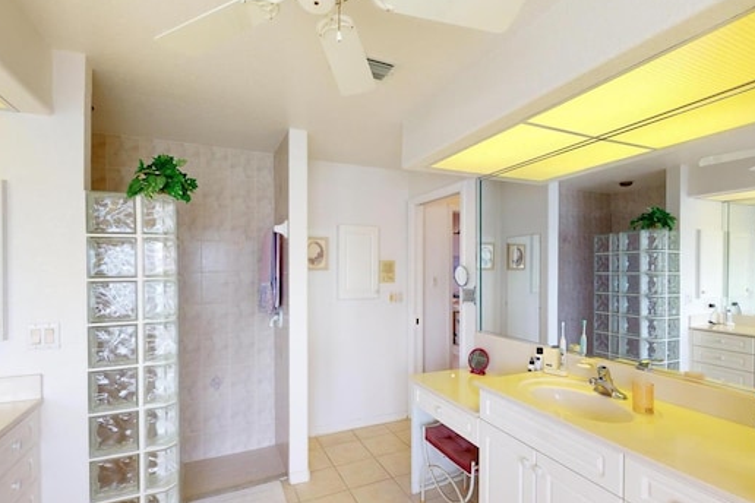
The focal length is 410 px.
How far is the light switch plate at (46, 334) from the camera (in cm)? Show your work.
Endpoints: (28, 335), (60, 335)
True size ≈ 14.4 cm
Size in the image = 60 - 28 = 32 px
Distance = focal length × true size / size in the image = 410 × 14.4 / 32 = 184.5 cm
